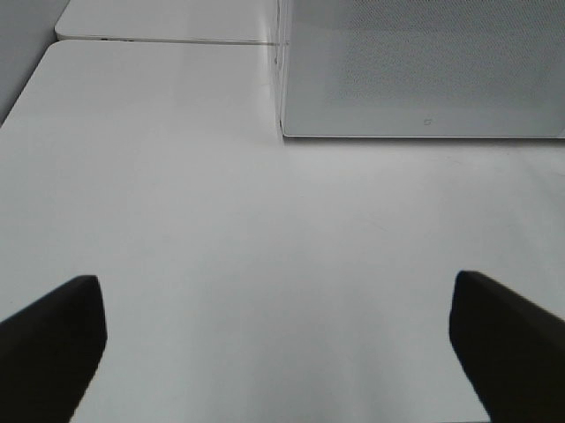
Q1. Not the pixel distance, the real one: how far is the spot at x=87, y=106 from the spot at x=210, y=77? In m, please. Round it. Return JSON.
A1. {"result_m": 0.17}

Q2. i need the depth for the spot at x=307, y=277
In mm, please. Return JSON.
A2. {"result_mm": 401}

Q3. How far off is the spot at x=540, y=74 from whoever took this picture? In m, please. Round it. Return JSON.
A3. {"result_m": 0.45}

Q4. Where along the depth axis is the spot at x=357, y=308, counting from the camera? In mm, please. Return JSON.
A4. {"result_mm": 380}

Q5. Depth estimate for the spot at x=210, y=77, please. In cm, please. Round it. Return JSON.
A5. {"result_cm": 61}

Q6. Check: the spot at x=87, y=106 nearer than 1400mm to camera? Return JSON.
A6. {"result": true}

